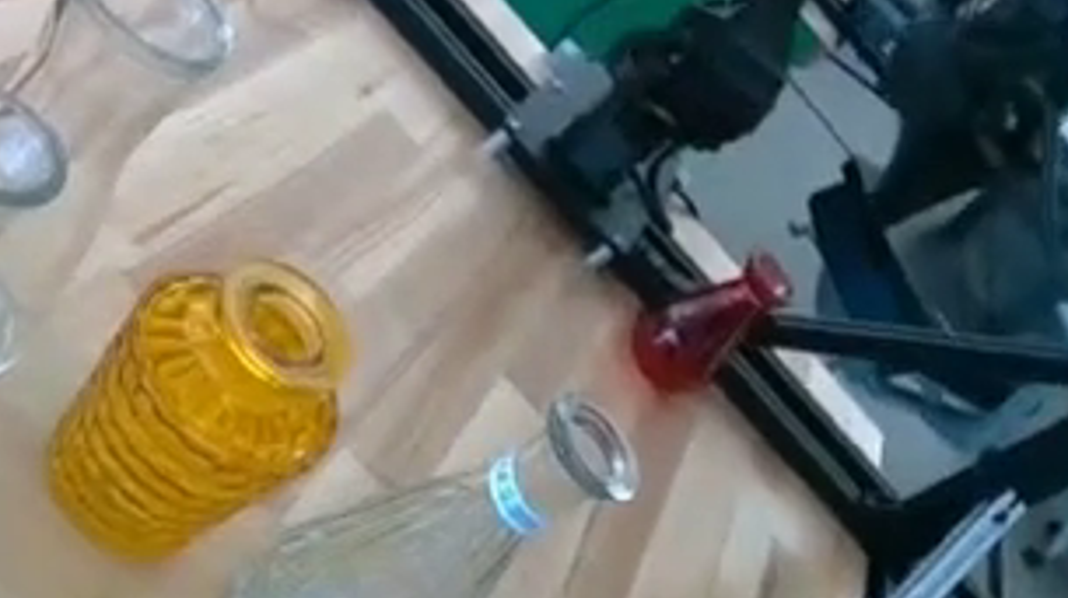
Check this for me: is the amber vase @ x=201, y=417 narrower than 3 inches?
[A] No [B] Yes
B
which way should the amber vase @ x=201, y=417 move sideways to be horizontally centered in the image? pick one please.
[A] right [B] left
A
